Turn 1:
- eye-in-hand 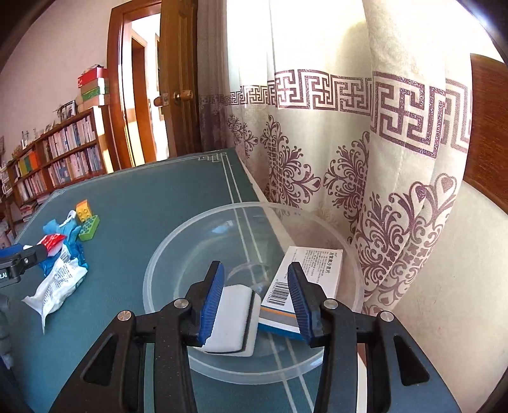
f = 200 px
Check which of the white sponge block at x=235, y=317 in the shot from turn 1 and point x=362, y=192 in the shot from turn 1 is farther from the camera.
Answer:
Point x=362, y=192 in the shot from turn 1
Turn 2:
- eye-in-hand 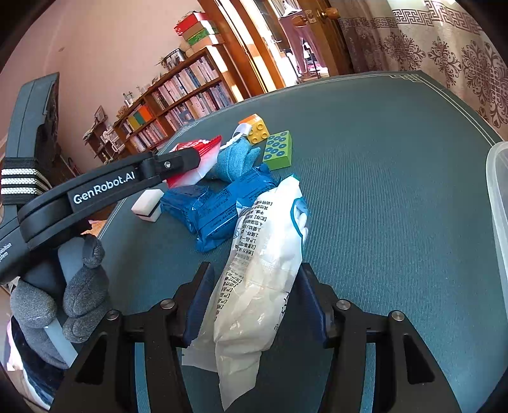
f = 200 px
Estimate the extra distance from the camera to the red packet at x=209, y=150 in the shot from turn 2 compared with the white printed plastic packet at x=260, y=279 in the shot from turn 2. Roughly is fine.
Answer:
7 cm
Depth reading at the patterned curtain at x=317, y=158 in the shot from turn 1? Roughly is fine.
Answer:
23 cm
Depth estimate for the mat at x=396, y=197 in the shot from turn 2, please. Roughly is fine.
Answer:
13 cm
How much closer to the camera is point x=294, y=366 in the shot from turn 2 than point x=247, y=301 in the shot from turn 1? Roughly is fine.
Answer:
6 cm
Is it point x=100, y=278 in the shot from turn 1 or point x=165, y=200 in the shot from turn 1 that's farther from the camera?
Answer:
Point x=165, y=200 in the shot from turn 1
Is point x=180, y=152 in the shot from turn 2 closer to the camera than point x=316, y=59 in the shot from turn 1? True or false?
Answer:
True
